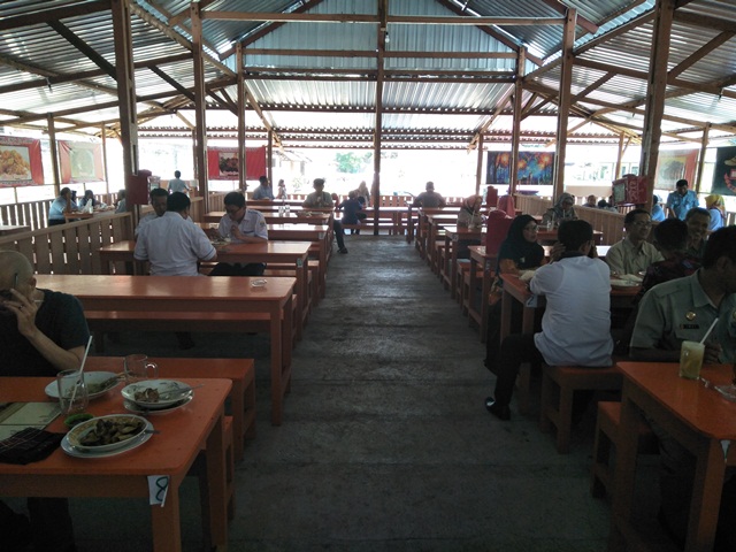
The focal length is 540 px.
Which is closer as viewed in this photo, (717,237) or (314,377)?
(717,237)

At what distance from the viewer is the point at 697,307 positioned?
7.88ft

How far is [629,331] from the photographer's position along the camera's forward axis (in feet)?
9.98

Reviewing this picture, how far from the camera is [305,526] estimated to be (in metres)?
2.43

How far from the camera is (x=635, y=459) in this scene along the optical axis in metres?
2.21

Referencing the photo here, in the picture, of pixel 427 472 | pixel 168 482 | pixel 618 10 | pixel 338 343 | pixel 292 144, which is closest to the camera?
pixel 168 482

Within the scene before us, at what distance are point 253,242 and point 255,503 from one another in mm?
3077

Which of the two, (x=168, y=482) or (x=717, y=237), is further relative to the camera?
(x=717, y=237)

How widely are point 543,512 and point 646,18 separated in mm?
6341

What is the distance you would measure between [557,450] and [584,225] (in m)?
1.33

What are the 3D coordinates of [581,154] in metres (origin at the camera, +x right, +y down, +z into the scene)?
(9.15, -5.20, 23.27)

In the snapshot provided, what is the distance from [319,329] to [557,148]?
5.62m

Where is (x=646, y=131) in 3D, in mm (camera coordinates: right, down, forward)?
(3018, -1562, 5871)

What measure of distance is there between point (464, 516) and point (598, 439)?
0.80 m

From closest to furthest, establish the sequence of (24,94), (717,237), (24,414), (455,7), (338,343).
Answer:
(24,414) → (717,237) → (338,343) → (24,94) → (455,7)

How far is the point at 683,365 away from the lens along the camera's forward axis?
81.7 inches

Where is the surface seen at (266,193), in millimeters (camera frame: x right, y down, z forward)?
(-2305, -1863, 12289)

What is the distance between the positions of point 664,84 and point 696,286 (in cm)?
430

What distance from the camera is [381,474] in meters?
2.86

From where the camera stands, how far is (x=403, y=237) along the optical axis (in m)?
13.0

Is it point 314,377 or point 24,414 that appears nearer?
point 24,414

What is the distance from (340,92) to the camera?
1322 cm

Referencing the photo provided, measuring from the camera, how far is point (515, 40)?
11.9 meters
